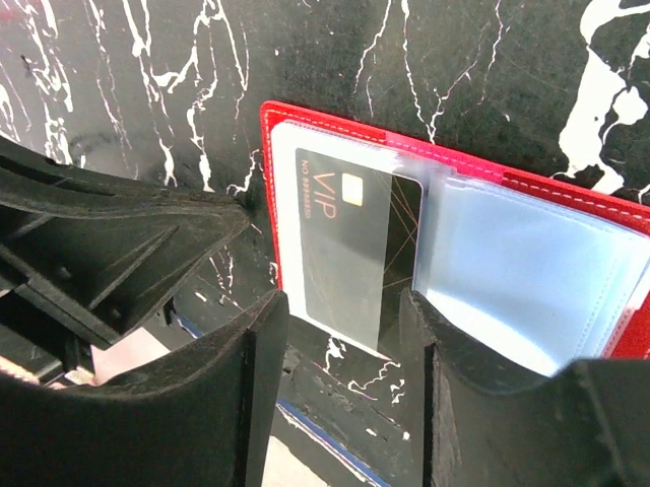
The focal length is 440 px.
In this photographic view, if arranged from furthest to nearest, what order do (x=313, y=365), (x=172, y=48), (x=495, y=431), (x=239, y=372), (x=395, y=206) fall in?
1. (x=313, y=365)
2. (x=172, y=48)
3. (x=395, y=206)
4. (x=239, y=372)
5. (x=495, y=431)

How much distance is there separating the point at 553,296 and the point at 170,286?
0.16m

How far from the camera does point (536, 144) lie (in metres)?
0.12

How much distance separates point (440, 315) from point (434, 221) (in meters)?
0.04

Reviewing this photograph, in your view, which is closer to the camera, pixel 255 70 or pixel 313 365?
pixel 255 70

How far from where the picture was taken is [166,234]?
0.654 ft

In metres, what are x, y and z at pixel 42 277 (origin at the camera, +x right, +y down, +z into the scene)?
(-0.102, 0.012, 0.168)

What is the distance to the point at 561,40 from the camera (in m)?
0.11

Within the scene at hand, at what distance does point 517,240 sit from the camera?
126mm

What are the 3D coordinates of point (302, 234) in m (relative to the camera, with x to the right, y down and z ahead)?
(-0.009, -0.004, 0.186)

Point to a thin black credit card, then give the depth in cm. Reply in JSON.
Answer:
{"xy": [344, 238], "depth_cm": 17.2}

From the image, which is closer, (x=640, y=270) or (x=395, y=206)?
(x=640, y=270)

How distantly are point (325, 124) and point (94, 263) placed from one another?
0.11 meters

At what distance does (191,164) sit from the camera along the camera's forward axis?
244 mm

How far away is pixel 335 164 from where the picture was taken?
0.517 ft

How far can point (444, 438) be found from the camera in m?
0.08

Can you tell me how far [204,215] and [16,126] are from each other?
0.955ft

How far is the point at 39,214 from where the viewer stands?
0.539 ft
